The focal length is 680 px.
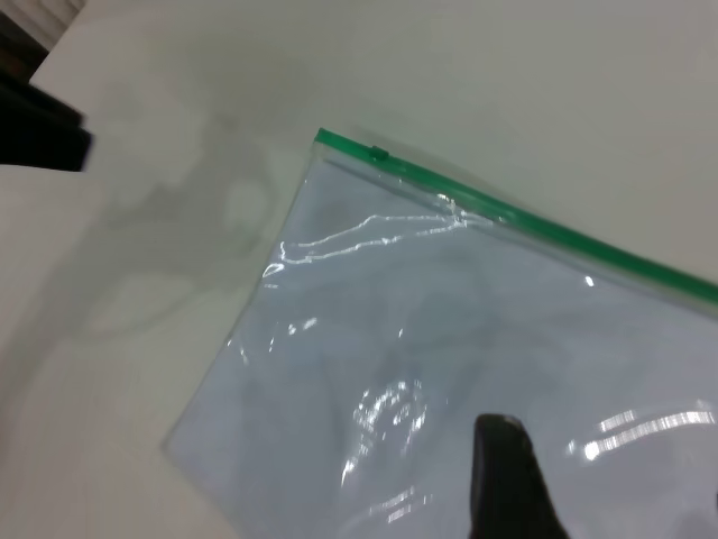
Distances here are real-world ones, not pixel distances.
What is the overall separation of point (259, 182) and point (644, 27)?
26.6 cm

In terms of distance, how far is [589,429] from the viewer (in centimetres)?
32.4

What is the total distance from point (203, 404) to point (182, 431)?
2.2cm

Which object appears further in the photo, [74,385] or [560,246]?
[74,385]

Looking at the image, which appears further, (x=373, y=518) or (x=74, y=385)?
(x=74, y=385)

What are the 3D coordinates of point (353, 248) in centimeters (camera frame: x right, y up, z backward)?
(0.1, 1.7, -42.9)

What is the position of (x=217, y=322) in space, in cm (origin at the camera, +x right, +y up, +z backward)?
(-9.2, -3.2, -46.3)

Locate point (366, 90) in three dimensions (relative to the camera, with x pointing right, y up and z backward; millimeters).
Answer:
(10, 131, -486)

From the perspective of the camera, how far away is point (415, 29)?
487mm

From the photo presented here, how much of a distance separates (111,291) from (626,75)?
15.21 inches

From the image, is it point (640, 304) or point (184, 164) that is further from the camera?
point (184, 164)

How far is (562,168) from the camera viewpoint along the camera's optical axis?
387 mm

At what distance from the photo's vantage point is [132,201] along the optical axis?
1.818ft

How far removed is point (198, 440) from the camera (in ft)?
1.410

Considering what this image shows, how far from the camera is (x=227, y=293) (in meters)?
0.469

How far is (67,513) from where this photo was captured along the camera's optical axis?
456 mm

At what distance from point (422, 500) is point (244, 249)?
215 mm

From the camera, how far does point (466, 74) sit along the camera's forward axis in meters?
0.448

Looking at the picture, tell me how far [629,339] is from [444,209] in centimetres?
13.1

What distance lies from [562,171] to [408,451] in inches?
7.00

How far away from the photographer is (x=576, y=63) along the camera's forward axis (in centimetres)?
41.2
